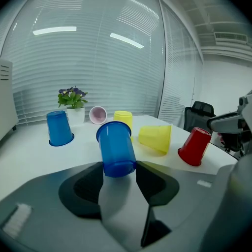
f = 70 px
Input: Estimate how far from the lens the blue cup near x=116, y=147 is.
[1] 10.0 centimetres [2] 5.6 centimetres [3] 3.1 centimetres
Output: [1]
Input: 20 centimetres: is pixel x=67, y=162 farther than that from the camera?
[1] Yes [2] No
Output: [2]
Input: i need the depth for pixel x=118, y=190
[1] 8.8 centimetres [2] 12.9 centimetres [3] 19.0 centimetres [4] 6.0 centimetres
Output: [1]
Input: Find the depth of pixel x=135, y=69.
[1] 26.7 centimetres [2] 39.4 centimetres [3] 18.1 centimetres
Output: [2]
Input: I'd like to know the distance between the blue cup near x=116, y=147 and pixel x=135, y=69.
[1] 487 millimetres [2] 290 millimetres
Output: [1]
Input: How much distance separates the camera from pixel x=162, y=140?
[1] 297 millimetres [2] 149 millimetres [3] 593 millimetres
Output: [2]
